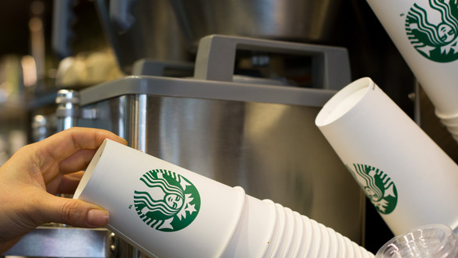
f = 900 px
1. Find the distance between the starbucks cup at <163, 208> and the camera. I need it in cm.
Its depth is about 81.0cm.
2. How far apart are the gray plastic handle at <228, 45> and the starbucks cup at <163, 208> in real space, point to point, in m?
Around 0.269m, point to point.
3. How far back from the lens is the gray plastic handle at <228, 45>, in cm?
100.6cm from the camera.
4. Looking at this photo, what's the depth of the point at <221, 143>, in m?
0.971m or so.
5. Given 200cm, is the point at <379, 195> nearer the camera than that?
yes
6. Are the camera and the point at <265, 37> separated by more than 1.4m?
no
